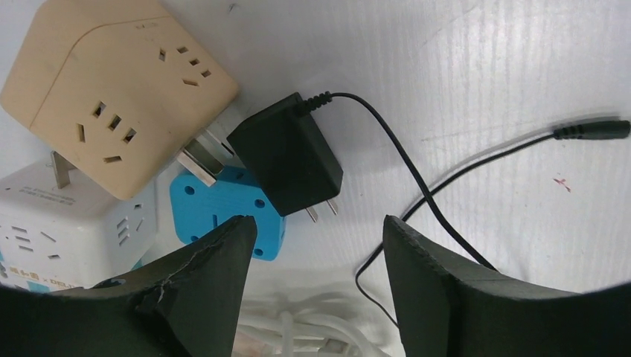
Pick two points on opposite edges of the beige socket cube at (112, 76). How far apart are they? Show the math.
True size ≈ 7.4 cm
Edges: (45, 142), (173, 18)
Apparent size = √((173 − 45)² + (142 − 18)²) = 178 px
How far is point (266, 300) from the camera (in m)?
0.241
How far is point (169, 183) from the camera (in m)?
0.199
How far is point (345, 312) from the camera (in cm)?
23.3
